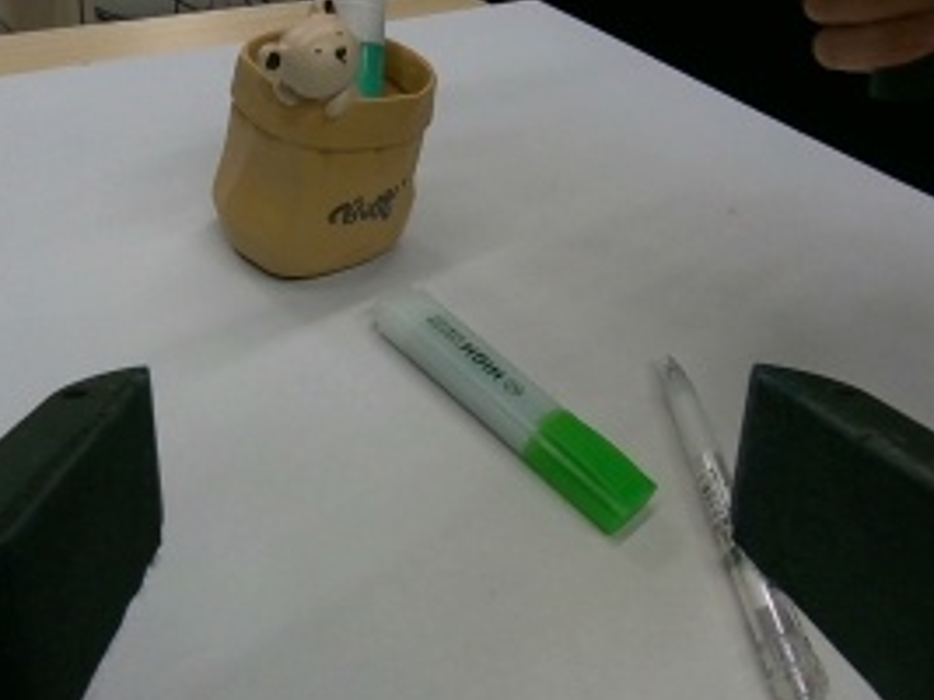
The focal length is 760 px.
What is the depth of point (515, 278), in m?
0.343
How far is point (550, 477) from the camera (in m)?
0.253
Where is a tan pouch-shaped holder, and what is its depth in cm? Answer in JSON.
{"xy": [313, 180], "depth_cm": 28.2}
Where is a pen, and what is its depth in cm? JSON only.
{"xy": [564, 449], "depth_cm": 25.2}
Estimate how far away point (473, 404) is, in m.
0.269
